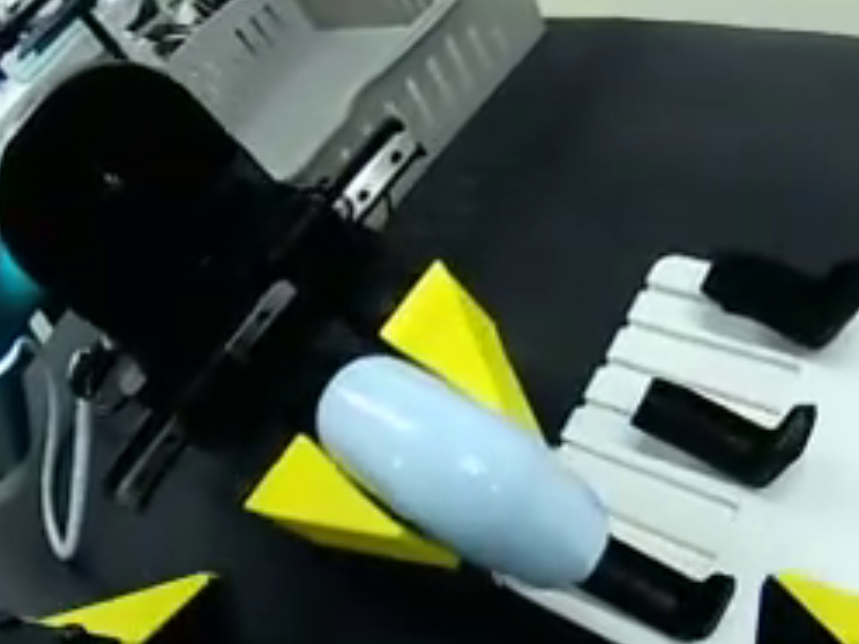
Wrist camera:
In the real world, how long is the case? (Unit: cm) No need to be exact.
6 centimeters.
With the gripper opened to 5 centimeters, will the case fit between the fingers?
Yep.
